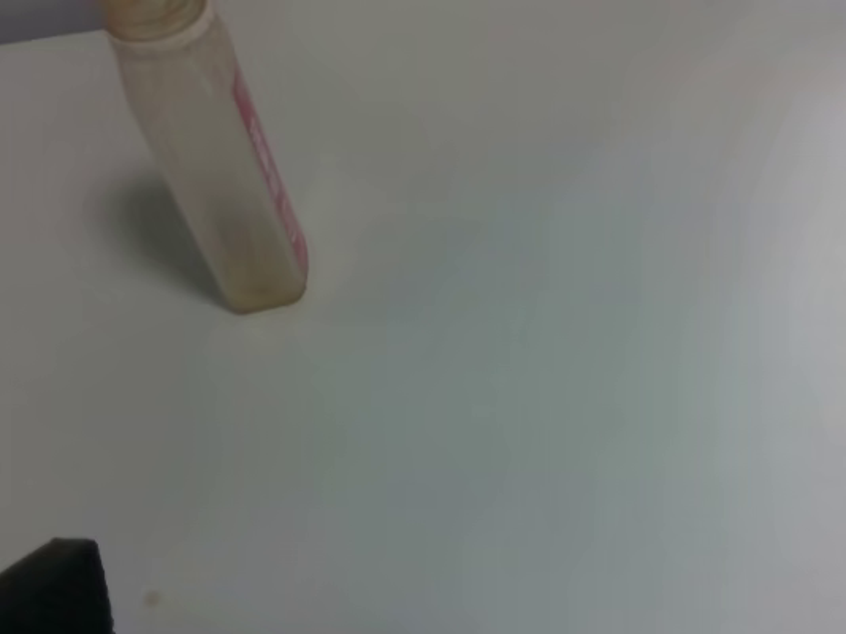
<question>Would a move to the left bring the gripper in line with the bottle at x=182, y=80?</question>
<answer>yes</answer>
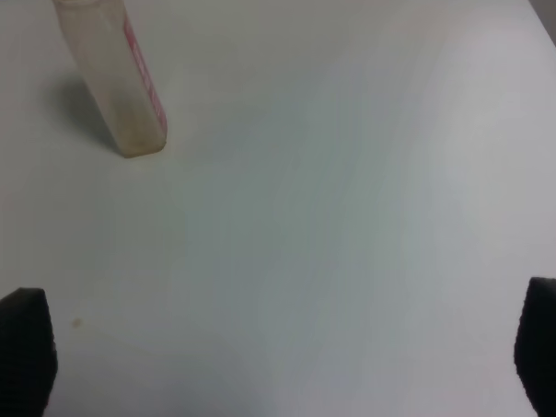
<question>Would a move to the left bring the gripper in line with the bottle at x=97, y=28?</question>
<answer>yes</answer>
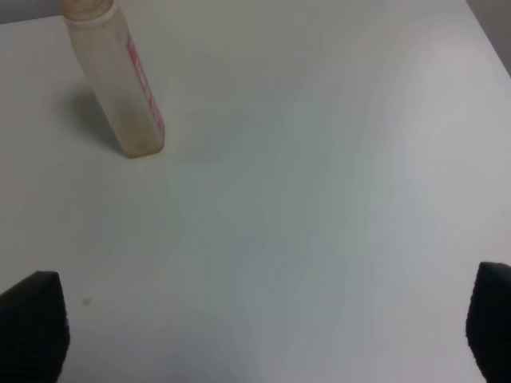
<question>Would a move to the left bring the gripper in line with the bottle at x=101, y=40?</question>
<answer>yes</answer>
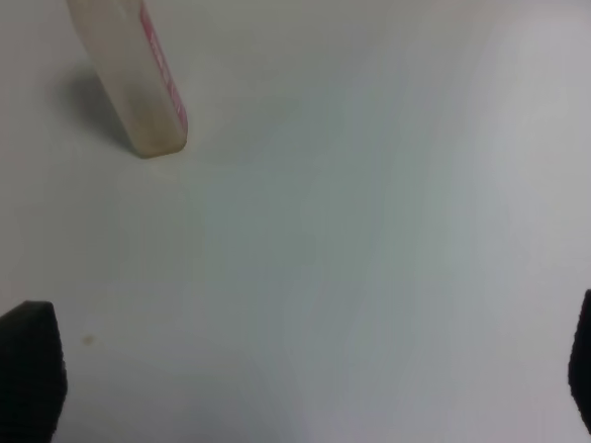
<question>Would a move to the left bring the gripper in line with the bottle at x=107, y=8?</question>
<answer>yes</answer>
